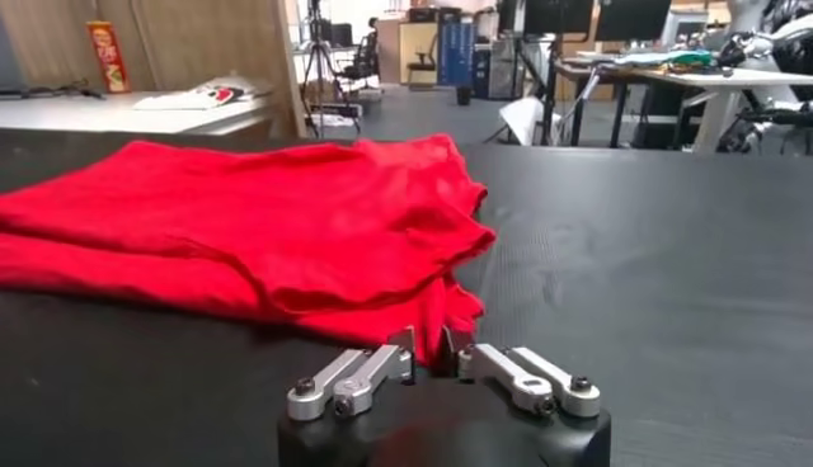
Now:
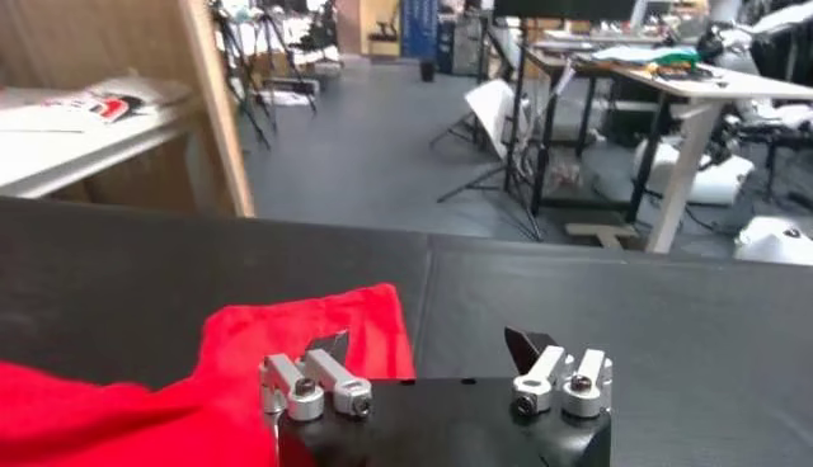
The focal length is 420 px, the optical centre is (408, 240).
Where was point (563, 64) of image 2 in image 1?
[588, 72]
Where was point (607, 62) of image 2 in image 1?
[627, 66]
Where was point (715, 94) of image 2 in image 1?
[719, 82]
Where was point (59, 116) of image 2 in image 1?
[188, 98]
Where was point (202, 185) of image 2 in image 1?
hidden
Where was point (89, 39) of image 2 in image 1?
[194, 54]
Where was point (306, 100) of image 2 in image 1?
[351, 122]
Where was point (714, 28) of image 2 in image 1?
[735, 37]
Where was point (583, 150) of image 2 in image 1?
hidden
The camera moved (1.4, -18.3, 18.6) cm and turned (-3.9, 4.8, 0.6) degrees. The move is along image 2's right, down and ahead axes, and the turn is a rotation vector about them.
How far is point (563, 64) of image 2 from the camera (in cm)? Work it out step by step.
Same point in image 1: (588, 72)
Lens distortion: small
Without the rotation = (588, 72) rotated by (3.9, -4.8, -0.6) degrees = (550, 42)
Parallax in y = 42 − 64 = -22 px
Pixels from centre = 42 − 240 = -198 px
Depth = (focal length × move down − pixels from centre × move ahead) / parallax = (420 × (-18.3) − (-198) × 18.6) / (-22) = (-7686 − (-3682.8)) / (-22) = -4003.2 / (-22) = 182.0 cm
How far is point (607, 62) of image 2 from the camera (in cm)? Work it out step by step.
Same point in image 1: (627, 66)
Lens distortion: small
Without the rotation = (627, 66) rotated by (3.9, -4.8, -0.6) degrees = (588, 37)
Parallax in y = 37 − 62 = -25 px
Pixels from centre = 37 − 240 = -203 px
Depth = (focal length × move down − pixels from centre × move ahead) / parallax = (420 × (-18.3) − (-203) × 18.6) / (-25) = (-7686 − (-3775.8)) / (-25) = -3910.2 / (-25) = 156.4 cm
